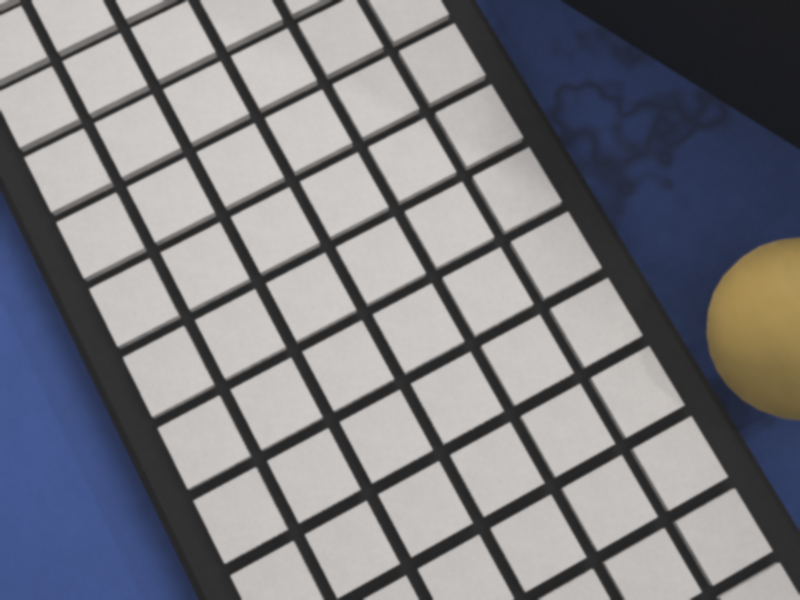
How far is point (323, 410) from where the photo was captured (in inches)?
10.43

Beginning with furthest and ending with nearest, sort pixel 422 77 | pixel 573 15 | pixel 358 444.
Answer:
pixel 573 15 → pixel 422 77 → pixel 358 444

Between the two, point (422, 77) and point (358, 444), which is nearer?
point (358, 444)

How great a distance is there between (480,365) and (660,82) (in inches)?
3.74

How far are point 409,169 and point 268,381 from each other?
62 mm

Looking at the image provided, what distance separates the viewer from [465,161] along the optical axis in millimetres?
276

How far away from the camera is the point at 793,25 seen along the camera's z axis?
25.2cm

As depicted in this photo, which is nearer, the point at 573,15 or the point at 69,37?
the point at 69,37

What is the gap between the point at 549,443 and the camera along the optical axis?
0.853 feet

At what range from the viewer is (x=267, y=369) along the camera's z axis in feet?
0.88

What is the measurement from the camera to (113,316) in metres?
0.27

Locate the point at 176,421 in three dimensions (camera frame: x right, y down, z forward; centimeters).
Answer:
(-5.2, 2.8, 26.1)

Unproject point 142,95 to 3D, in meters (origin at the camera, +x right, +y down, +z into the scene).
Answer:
(-0.065, -0.052, 0.283)

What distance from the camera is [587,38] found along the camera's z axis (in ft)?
0.99

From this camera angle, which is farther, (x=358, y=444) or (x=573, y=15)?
(x=573, y=15)

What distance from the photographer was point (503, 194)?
0.27 metres

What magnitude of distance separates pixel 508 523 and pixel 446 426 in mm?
26

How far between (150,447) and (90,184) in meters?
0.07

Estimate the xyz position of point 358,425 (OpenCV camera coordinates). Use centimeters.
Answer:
(-1.0, 2.9, 26.1)

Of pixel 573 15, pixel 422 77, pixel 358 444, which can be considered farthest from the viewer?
pixel 573 15

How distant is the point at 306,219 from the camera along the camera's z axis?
273 mm

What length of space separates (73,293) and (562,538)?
130 mm

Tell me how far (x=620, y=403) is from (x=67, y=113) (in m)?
0.15
